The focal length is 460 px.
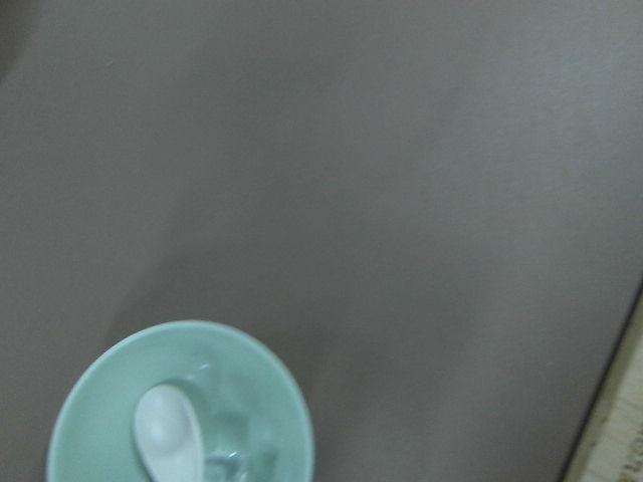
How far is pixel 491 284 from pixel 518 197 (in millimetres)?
64

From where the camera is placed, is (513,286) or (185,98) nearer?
(513,286)

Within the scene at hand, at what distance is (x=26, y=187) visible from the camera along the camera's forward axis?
319 mm

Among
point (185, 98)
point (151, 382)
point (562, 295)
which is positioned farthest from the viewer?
point (185, 98)

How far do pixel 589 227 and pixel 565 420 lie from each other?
0.413ft

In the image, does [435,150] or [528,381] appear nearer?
[528,381]

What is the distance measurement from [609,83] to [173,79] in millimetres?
313

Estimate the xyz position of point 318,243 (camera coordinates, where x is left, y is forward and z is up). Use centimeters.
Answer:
(0.3, 31.0, -0.3)

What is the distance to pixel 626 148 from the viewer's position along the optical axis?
1.058ft

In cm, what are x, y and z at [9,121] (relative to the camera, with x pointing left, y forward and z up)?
(22.3, 33.0, 8.5)

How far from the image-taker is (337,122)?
32.7 centimetres

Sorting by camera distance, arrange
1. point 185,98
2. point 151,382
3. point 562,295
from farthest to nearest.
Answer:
point 185,98, point 562,295, point 151,382

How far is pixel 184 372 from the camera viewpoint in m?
0.288

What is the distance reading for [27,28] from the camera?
1.129 ft

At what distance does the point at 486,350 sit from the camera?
0.296m

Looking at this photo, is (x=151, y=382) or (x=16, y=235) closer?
(x=151, y=382)

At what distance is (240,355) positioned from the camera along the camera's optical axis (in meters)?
0.268

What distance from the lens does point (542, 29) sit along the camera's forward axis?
340 mm

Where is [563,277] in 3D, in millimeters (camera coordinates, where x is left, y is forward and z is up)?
(-158, 305, -25)

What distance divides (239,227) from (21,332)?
0.155 metres

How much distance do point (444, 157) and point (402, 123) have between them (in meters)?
0.038

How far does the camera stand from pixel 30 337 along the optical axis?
29.9 centimetres

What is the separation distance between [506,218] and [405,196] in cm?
7.0
